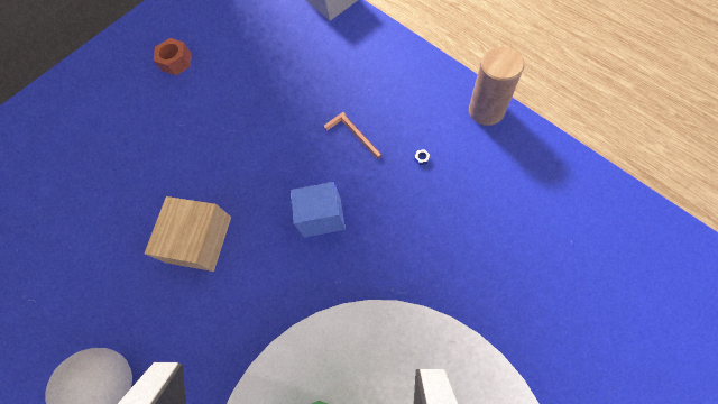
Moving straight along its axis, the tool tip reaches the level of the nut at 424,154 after 19.6 cm.
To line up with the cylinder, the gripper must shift right.
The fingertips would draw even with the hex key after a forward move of 21.0 cm.
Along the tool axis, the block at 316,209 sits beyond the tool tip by 14.8 cm.
